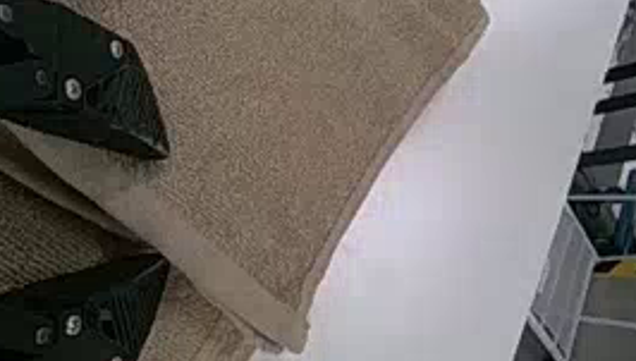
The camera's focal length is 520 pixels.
### Find the distance between the spot at pixel (27, 182) and the camera. Reply in plain English.
Its depth is about 7.0 inches.

### Find which of the spot at pixel (180, 211) and the spot at pixel (534, 108) lies farther from the camera. Reply in plain English.
It's the spot at pixel (534, 108).

### Locate the towel and estimate the distance from the camera (inches).
(276, 72), 9.9 inches

